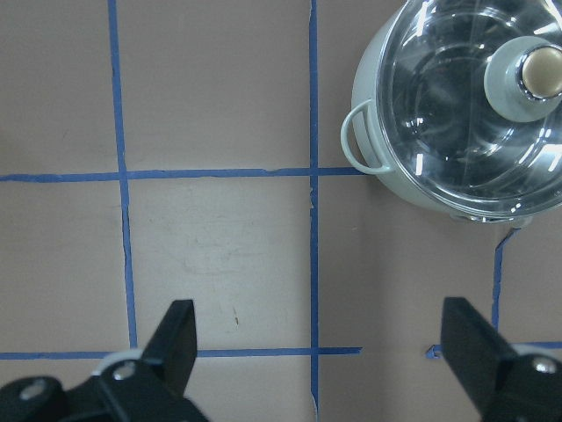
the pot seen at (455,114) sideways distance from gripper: 16.9 centimeters right
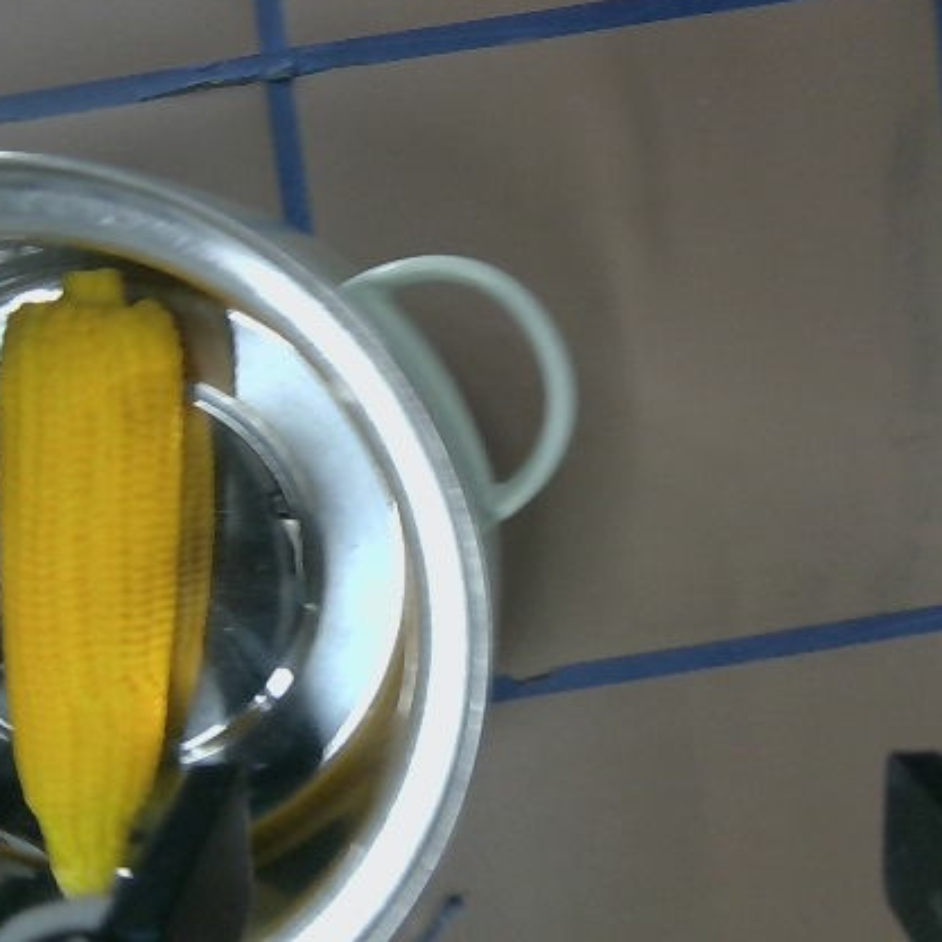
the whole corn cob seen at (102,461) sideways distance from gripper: 11.8 centimeters left
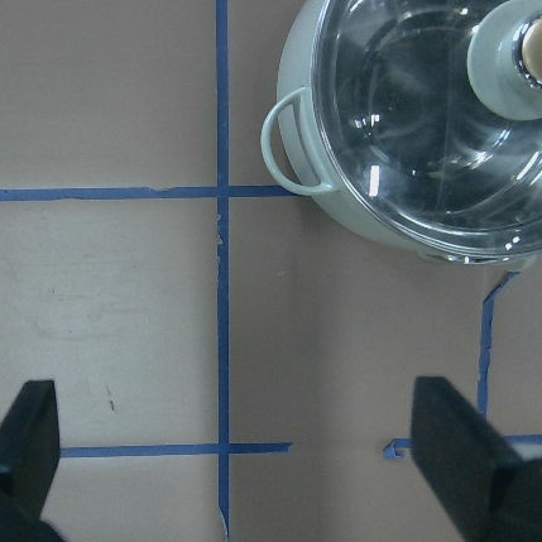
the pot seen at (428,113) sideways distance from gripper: 16.4 centimeters right
